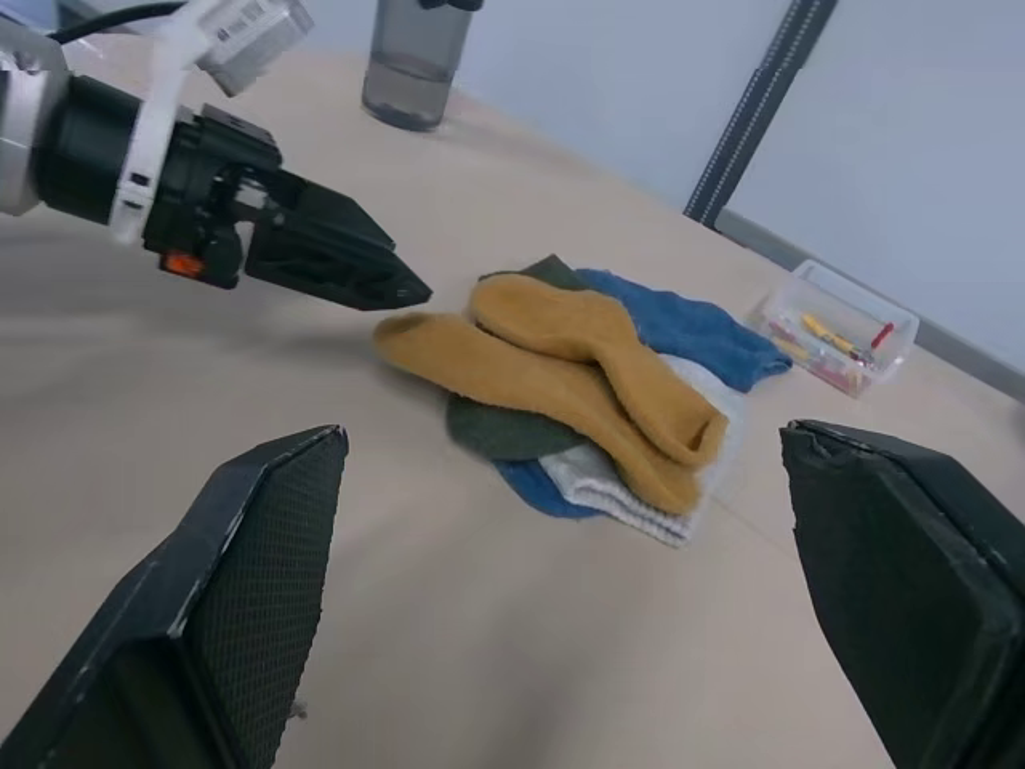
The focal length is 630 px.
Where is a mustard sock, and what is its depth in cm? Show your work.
Pixel: (439, 348)
Edge pixels: (403, 316), (691, 473)
Span in pixels = √((691 - 403)² + (473 - 316)²) = 328 px
Real span ≈ 15.6 cm
Depth = focal length × real span / span in pixels = 630 × 15.6 / 328 = 30.0 cm
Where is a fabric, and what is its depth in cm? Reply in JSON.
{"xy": [689, 329], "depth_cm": 42.8}
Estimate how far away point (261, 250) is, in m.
0.248
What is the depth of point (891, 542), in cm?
6.9
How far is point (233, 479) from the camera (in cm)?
7.3
